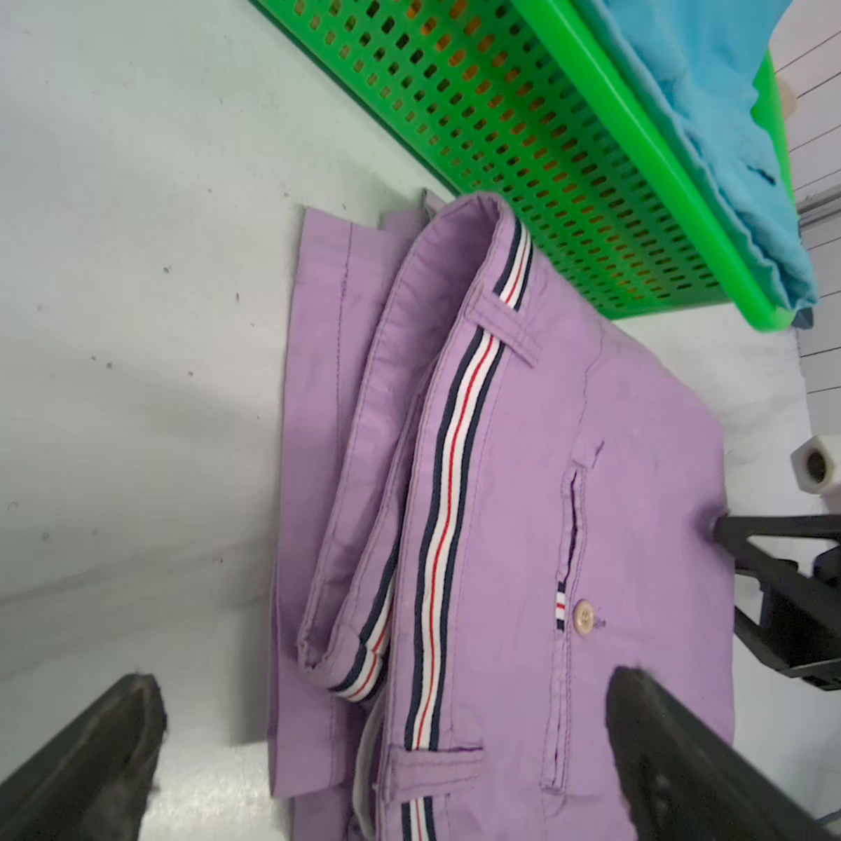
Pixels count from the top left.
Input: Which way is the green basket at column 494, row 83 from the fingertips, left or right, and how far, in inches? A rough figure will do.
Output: right: 2
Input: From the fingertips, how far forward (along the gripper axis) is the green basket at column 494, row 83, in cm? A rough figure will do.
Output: 17
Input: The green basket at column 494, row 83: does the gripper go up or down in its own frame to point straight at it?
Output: up
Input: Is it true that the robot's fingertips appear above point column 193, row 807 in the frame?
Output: yes
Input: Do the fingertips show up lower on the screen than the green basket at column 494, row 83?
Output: yes
